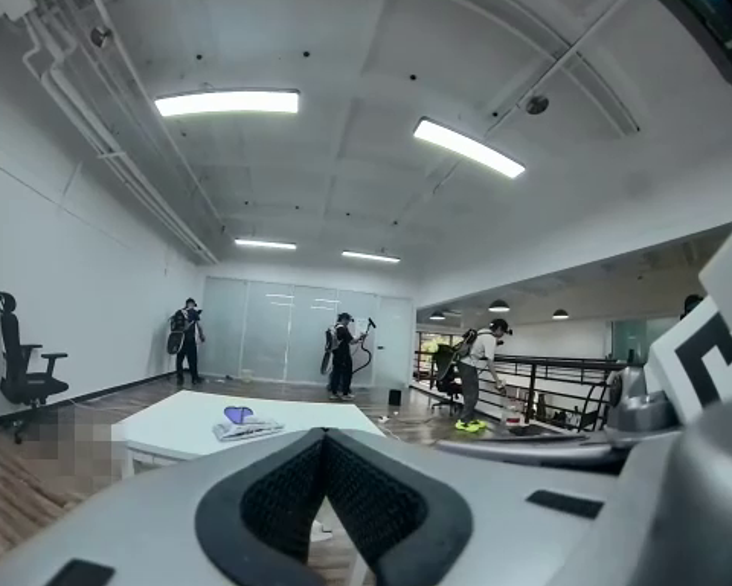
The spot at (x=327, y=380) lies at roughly 15.7 feet from the camera.
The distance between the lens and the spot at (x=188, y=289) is 13.0 feet.
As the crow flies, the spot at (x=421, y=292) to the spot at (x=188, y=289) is 17.5 feet.
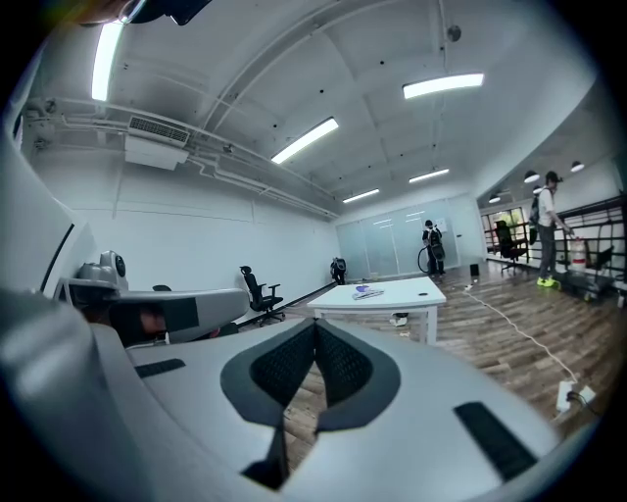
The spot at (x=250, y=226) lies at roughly 9.9 feet from the camera.
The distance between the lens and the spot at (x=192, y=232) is 6.7 feet.
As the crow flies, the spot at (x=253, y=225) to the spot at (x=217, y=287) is 4.9 feet.
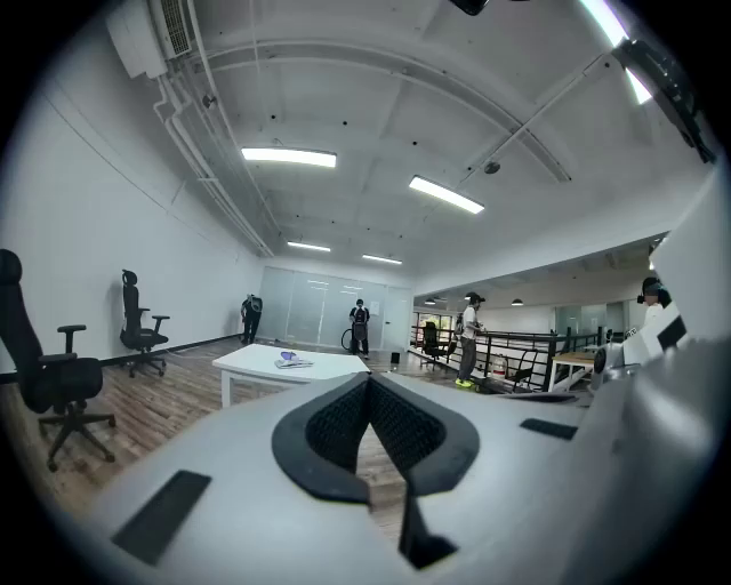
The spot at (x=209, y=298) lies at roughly 9.2 feet from the camera.
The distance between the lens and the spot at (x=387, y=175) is 9.2 feet.
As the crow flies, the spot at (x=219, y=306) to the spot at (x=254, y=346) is 10.4 feet.
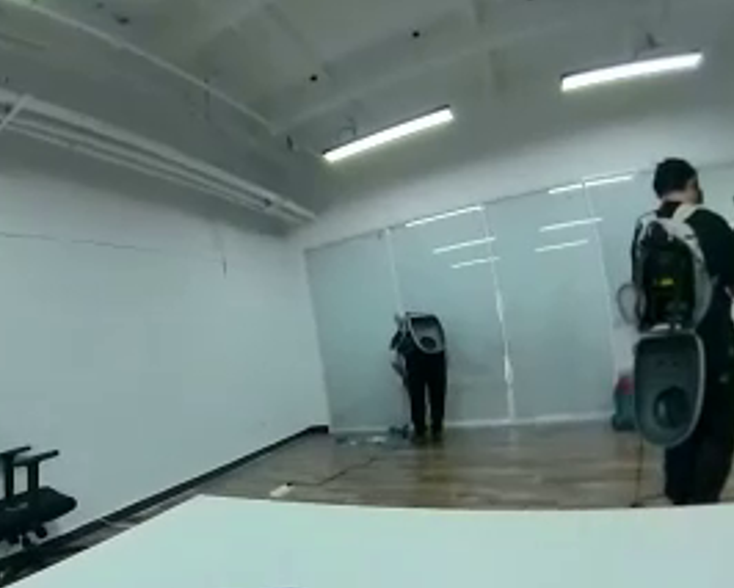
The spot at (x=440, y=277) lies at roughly 15.2 feet from the camera.
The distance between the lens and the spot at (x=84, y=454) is 6.8 feet.
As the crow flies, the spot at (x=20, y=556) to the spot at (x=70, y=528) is 1.6 feet.
